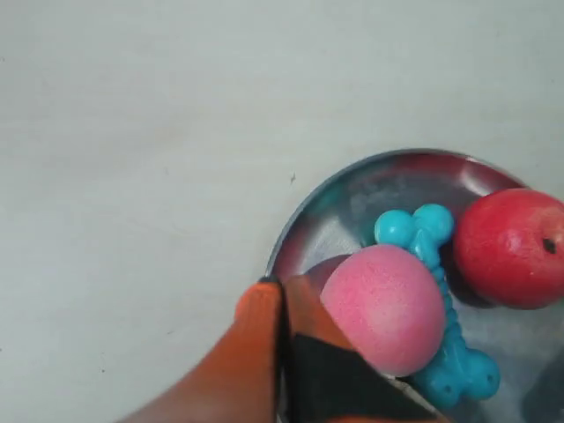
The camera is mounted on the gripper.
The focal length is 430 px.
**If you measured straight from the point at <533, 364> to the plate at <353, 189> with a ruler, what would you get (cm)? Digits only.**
18.2

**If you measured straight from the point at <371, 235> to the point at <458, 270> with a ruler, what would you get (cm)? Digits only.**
6.9

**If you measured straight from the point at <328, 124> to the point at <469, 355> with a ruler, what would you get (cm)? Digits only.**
19.2

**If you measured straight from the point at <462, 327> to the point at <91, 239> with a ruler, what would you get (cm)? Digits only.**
27.2

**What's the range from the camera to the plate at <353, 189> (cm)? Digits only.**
32.6

